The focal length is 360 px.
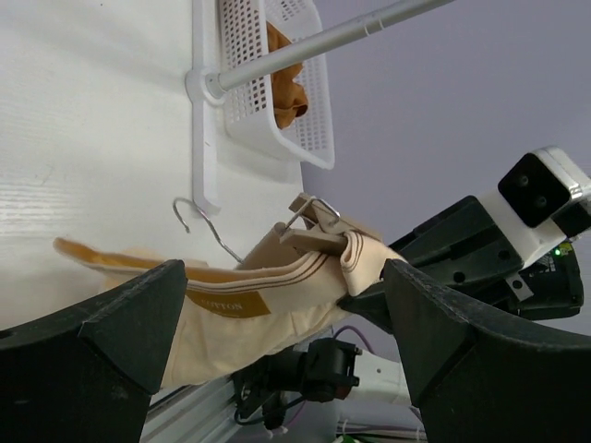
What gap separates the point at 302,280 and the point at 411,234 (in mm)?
141

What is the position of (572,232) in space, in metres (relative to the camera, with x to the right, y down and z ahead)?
(0.175, 0.003, 0.228)

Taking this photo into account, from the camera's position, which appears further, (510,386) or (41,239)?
(41,239)

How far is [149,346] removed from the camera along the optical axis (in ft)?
0.38

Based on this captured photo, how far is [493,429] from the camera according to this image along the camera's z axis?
73mm

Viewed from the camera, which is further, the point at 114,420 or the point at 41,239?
the point at 41,239

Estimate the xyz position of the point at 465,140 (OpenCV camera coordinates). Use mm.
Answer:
(341, -175, 731)

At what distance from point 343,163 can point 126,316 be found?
77.7 cm

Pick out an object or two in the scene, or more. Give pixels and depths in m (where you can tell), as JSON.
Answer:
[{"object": "underwear", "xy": [268, 309], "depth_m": 0.200}, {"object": "wire hook", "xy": [211, 224]}]

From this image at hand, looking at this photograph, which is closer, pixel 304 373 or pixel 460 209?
pixel 460 209

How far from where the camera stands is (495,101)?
70.4cm

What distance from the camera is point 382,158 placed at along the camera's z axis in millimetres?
805

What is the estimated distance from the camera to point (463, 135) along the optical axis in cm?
73.2

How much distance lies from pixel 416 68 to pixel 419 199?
0.28 m

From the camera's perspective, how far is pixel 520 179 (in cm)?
23.7

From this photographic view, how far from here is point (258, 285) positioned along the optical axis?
18.7cm

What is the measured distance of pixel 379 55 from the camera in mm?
802

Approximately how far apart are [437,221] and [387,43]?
2.198ft
